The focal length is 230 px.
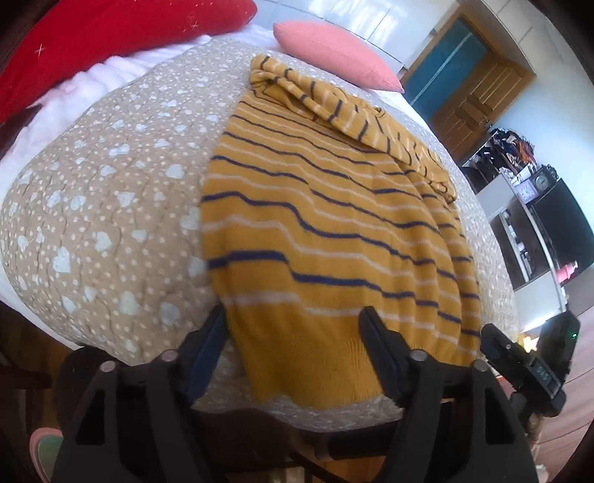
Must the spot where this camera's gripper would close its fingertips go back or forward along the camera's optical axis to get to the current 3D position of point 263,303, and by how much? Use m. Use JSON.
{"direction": "back", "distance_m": 0.024}

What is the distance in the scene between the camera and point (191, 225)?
0.124 m

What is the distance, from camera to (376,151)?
26.2 centimetres

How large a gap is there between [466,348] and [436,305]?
0.268 feet

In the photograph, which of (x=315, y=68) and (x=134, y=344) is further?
(x=315, y=68)

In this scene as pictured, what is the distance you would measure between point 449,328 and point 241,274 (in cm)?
19.4

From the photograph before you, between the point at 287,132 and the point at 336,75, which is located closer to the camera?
the point at 287,132

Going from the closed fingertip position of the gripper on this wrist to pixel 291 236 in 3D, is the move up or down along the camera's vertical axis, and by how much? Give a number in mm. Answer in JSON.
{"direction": "up", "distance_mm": 42}

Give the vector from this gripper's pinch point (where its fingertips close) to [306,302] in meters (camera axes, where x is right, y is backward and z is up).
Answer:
(0.007, 0.014, 0.007)

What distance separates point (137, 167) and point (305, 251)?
13.1 centimetres

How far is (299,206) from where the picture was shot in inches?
5.89

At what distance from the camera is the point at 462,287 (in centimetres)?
19.6

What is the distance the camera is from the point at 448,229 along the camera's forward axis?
222mm

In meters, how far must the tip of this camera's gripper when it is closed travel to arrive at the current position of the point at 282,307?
0.025

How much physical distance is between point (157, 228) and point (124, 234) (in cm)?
2.1

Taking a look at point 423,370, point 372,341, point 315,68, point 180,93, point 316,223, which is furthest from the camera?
point 315,68

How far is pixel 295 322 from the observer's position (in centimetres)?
10.5

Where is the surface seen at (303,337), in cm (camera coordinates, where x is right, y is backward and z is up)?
(0.5, -10.6, -4.3)

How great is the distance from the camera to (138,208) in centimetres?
11.3

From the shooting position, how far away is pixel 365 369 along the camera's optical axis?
0.377ft

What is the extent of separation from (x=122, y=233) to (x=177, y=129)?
11.3 centimetres

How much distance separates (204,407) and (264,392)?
0.036m

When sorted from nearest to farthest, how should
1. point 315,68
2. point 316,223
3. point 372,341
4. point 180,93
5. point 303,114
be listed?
point 372,341 → point 316,223 → point 180,93 → point 303,114 → point 315,68

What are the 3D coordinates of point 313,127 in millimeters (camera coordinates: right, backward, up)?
(24, -247, 147)

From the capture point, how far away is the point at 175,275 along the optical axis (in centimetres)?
11.0

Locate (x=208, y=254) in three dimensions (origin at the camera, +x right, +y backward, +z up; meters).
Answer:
(-0.045, -0.117, -0.003)

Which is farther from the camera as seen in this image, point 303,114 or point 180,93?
point 303,114
